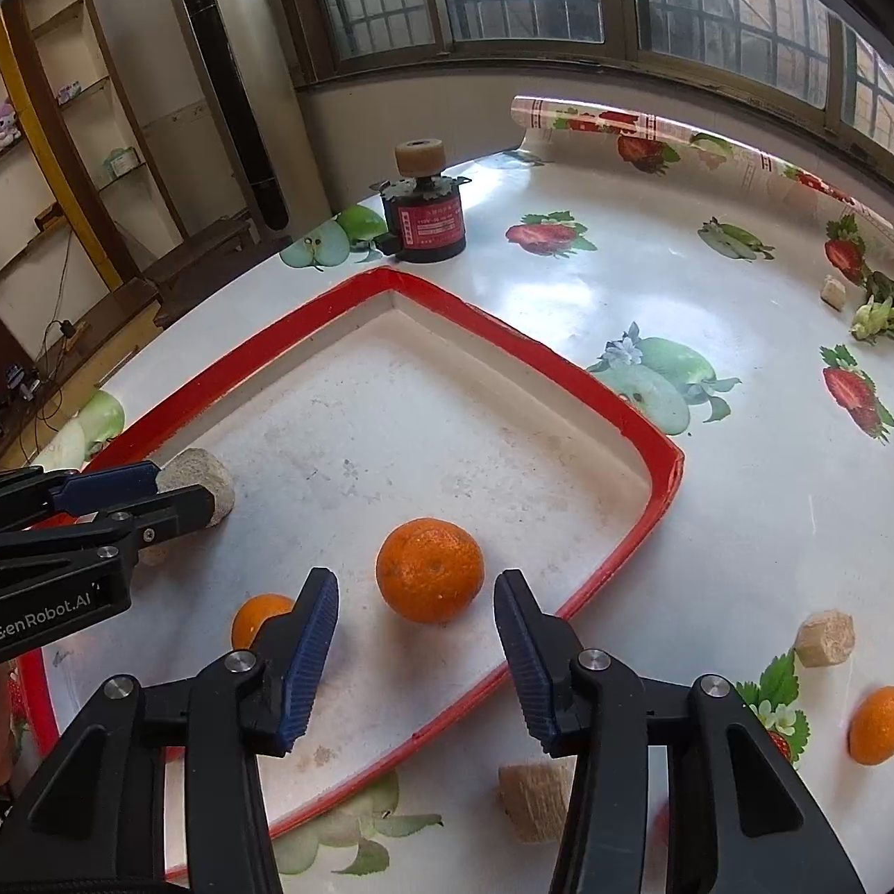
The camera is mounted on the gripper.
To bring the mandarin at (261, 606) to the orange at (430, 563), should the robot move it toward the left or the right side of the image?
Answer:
right
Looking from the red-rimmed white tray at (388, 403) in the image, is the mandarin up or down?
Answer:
down
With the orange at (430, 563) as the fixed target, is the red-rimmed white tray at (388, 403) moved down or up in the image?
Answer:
down
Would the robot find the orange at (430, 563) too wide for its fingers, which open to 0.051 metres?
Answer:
no
